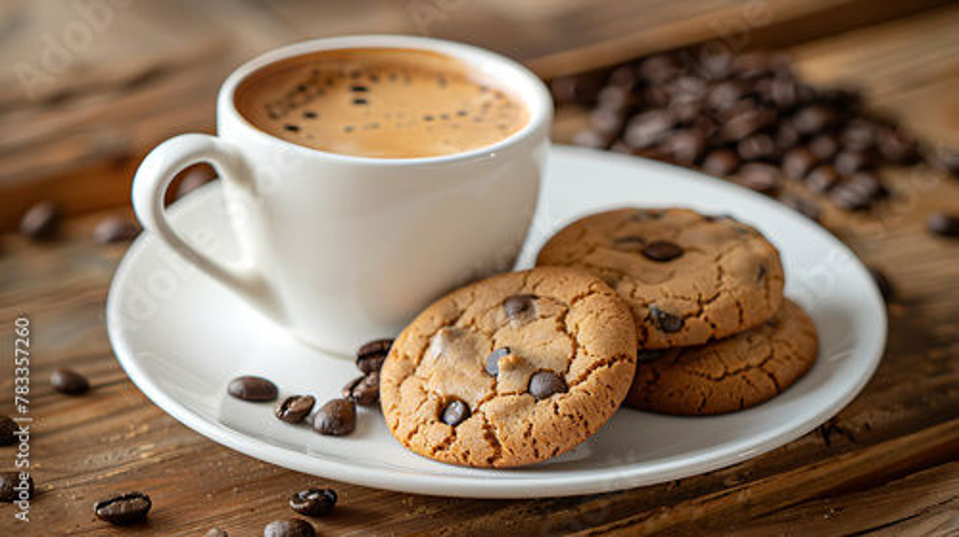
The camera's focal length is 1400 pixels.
(1) Give your best guess for how wide the white ceramic cup is. Report lengths in meters.
Solution: ~0.072 m
(2) Looking at this picture, how long is the roasted coffee bean at (123,509)? Report lengths in meters.
Solution: ~0.013 m
(3) Length of the chocolate chip cookie at (511,369) (longest side)? Report lengths in meters.
Solution: ~0.059 m
(4) please estimate depth for the white ceramic cup
Report lengths in meters.
Solution: ~0.330 m
(5) How long would a straight line from the roasted coffee bean at (123,509) to the chocolate chip cookie at (511,369) be? Report lengths in meters.
Solution: ~0.091 m
